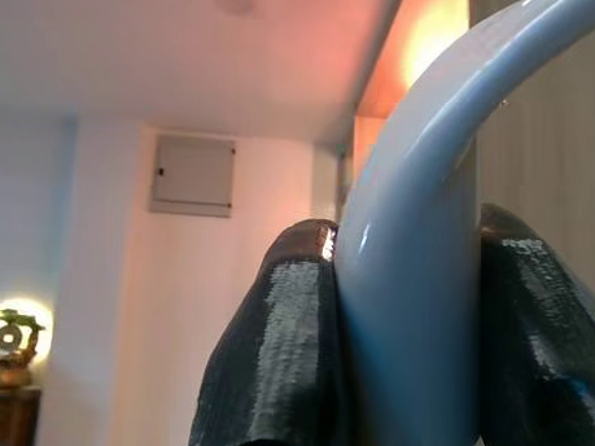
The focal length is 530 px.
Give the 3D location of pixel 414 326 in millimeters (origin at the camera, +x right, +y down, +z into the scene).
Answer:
(15, 13, 65)

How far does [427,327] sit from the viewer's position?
6.5 centimetres

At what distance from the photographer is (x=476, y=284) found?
0.219ft

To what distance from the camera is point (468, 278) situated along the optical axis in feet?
0.215

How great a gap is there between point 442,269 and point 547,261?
0.016 metres

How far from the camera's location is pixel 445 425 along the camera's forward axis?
0.069 meters

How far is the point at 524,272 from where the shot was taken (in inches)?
2.55

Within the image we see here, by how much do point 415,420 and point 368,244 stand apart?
0.025m

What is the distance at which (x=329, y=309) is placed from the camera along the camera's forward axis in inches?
2.52

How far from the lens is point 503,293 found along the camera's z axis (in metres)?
0.064

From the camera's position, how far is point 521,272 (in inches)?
2.55

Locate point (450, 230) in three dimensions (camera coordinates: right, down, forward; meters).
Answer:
(0.019, 0.001, 0.063)

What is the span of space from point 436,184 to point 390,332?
0.063 feet

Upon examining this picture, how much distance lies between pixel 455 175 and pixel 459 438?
0.036 meters

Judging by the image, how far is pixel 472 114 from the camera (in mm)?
63

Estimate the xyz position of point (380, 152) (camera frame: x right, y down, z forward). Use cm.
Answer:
(1.1, -0.9, 7.0)
